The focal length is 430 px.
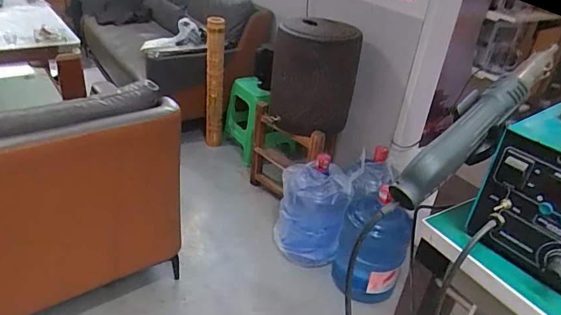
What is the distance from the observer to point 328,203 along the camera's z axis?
1.701 meters

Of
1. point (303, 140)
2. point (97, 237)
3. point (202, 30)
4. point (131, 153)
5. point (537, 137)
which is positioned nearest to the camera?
point (537, 137)

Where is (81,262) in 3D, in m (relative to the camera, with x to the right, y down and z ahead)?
(-0.719, 0.380, 1.526)

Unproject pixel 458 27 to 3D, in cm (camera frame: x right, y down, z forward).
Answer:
(67.4, -49.2, 163.0)

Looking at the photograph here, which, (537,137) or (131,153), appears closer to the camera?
(537,137)

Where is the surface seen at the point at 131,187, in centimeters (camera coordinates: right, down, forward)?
(-49.2, 9.9, 140.1)

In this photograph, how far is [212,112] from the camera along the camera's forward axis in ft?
8.438

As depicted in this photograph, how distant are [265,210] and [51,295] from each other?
98.8 cm

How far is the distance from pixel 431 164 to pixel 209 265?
5.191 feet

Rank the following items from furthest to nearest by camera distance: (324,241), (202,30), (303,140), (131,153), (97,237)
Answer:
(202,30), (303,140), (324,241), (97,237), (131,153)

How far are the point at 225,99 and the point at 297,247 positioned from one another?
1132 millimetres

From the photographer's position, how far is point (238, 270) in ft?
5.883

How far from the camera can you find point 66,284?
153.3cm

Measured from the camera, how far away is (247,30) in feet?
7.252

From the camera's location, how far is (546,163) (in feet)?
1.242

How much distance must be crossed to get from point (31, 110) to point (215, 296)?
954 mm

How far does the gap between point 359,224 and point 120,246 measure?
0.904 m

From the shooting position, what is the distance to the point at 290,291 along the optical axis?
1.720 meters

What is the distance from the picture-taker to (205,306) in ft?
5.382

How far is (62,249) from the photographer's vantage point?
1.485 meters

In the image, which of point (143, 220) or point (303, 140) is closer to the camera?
point (143, 220)

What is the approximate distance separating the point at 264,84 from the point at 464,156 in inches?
78.01

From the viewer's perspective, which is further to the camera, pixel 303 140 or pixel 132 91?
pixel 303 140
